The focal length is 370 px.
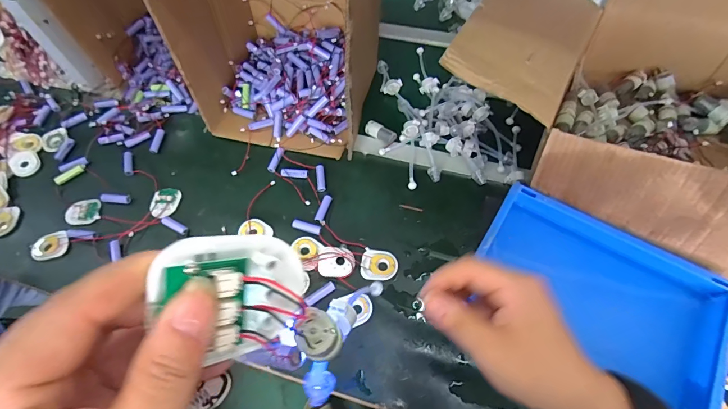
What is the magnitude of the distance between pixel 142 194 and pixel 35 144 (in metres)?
0.298

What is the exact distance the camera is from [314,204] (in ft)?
2.223

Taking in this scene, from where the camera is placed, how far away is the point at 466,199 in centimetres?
67.3

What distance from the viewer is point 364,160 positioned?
724mm

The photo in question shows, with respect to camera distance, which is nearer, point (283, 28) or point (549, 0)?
point (549, 0)

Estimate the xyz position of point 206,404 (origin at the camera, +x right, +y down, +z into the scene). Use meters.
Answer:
(-0.505, 0.640, 1.196)

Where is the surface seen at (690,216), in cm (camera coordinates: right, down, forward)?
(43.6, 1.6, 49.9)

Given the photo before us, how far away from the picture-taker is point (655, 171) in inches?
19.39

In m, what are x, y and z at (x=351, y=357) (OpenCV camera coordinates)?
(-0.018, 0.222, 0.544)

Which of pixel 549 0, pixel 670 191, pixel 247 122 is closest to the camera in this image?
pixel 670 191

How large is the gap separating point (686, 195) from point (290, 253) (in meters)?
0.566

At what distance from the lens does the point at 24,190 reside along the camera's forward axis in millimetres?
733

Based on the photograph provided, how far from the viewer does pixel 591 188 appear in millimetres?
536

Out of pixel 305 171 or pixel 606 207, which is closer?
pixel 606 207

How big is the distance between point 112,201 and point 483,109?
28.36 inches

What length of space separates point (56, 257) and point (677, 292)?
97.1cm

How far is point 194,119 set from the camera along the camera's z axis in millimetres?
791

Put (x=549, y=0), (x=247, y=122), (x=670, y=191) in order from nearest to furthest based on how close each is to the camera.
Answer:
(x=670, y=191), (x=549, y=0), (x=247, y=122)

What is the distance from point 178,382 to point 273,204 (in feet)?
1.929

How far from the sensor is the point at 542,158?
560 millimetres

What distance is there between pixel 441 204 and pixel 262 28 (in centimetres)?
55.7

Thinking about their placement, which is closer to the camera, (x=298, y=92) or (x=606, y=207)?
(x=606, y=207)

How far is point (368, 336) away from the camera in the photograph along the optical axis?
0.556m
